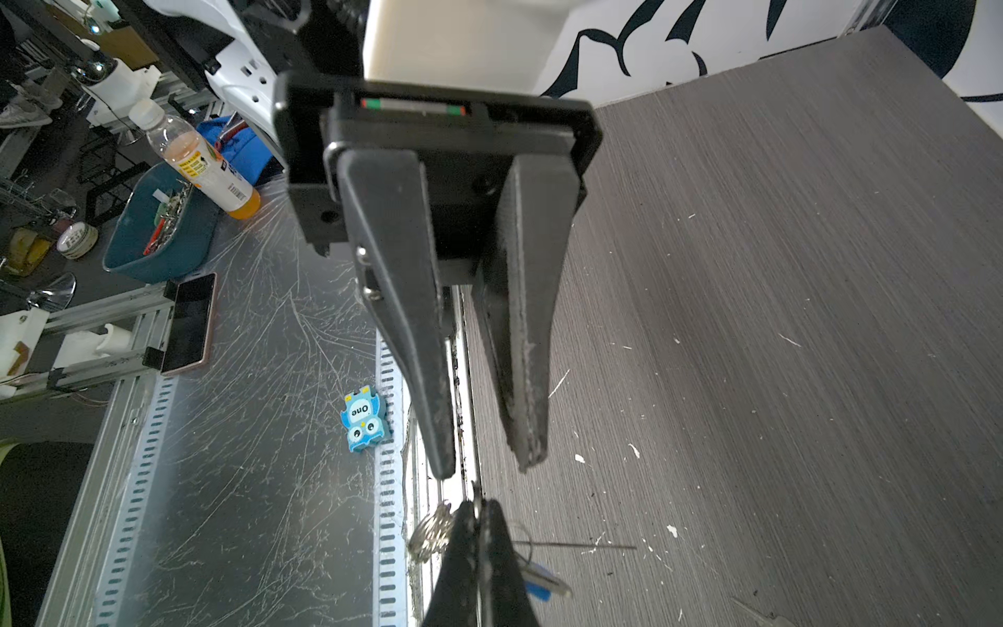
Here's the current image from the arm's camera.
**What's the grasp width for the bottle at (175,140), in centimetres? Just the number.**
6.1

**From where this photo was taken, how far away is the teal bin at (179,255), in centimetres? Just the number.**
59.4

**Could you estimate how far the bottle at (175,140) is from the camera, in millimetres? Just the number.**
540

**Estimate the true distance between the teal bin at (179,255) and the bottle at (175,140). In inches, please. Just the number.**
6.8

